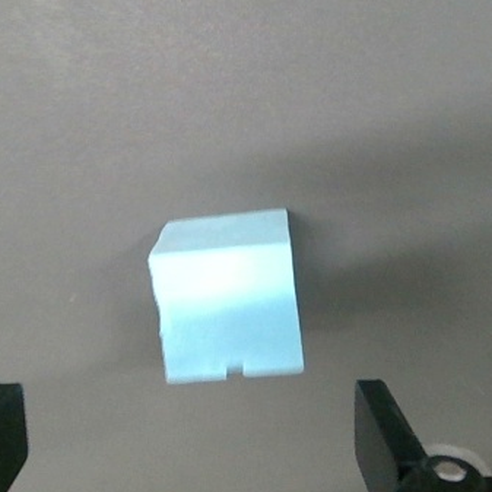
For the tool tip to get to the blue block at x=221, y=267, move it 7 mm to the right, 31 mm up and 70 mm forward.
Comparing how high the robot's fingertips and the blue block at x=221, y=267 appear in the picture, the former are lower.
